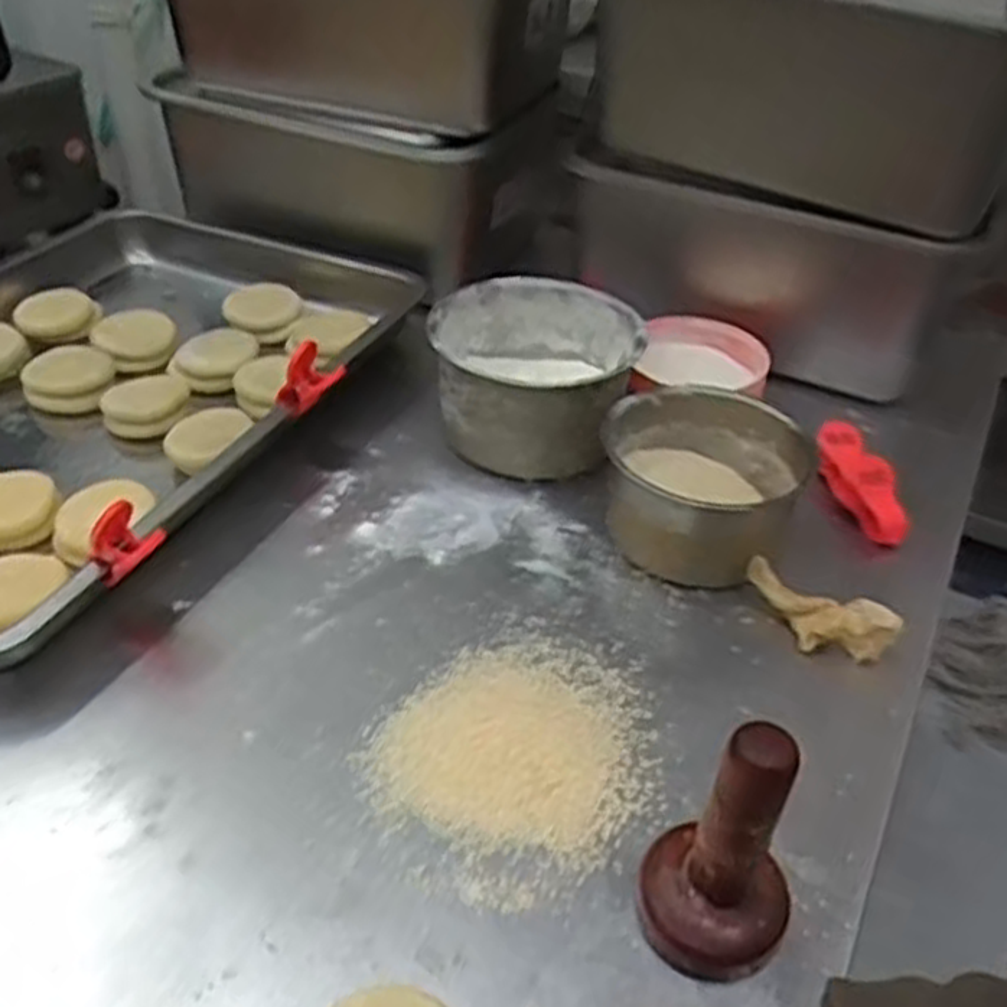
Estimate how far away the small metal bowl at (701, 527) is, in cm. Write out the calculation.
Edges: (608, 473), (814, 473)
Physical span ≈ 13.5 cm
Span in pixels = 814 - 608 = 206 px
Focal length ≈ 1020 px
Distance = focal length * physical span / span in pixels = 1020 * 13.5 / 206 = 66.8 cm
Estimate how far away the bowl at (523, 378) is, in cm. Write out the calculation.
Edges: (427, 337), (646, 337)
Physical span ≈ 16.1 cm
Span in pixels = 646 - 427 = 219 px
Distance = focal length * physical span / span in pixels = 1020 * 16.1 / 219 = 75.0 cm
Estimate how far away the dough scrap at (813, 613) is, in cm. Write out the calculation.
Edges: (746, 574), (899, 634)
Physical span ≈ 9.9 cm
Span in pixels = sqrt((899 - 746)^2 + (634 - 574)^2) = 164 px
Distance = focal length * physical span / span in pixels = 1020 * 9.9 / 164 = 61.6 cm
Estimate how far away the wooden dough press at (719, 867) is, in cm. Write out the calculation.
Edges: (748, 721), (730, 982)
Physical span ≈ 11.2 cm
Span in pixels = sqrt((748 - 730)^2 + (982 - 721)^2) = 262 px
Distance = focal length * physical span / span in pixels = 1020 * 11.2 / 262 = 43.6 cm
